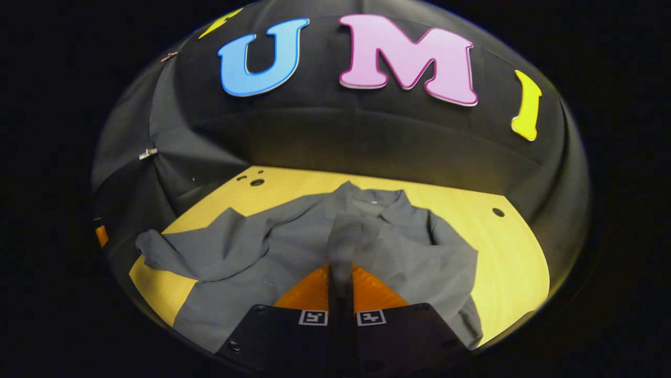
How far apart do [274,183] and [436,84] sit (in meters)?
0.591

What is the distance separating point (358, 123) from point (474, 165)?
40.7 cm

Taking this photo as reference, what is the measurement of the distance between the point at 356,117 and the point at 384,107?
3.22 inches

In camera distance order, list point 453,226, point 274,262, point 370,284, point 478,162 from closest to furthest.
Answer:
point 370,284
point 274,262
point 453,226
point 478,162

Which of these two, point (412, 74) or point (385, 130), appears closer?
point (412, 74)

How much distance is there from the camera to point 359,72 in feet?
0.982

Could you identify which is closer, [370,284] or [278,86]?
[370,284]

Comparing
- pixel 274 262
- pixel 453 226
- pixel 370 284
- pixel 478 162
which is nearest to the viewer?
pixel 370 284

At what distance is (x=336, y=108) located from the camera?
1.291 ft

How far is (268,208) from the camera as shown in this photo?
42.3 cm

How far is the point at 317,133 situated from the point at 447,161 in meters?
0.411

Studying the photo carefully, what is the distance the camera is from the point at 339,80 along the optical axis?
327 millimetres

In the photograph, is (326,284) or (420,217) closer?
(326,284)

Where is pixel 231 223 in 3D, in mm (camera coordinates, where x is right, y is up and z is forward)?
(-229, -75, 311)

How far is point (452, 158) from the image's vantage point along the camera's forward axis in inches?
16.52

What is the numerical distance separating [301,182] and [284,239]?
10.62 inches

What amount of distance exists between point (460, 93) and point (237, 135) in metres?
0.722

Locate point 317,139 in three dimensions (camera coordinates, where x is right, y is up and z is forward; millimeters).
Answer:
(-58, 185, 487)

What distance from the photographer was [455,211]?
0.392 metres

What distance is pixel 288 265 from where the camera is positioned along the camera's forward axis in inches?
9.97

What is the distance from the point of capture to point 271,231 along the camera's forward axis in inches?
13.10

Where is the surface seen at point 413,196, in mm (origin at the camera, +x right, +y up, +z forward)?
(227, -10, 464)

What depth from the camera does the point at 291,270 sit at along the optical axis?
9.61 inches
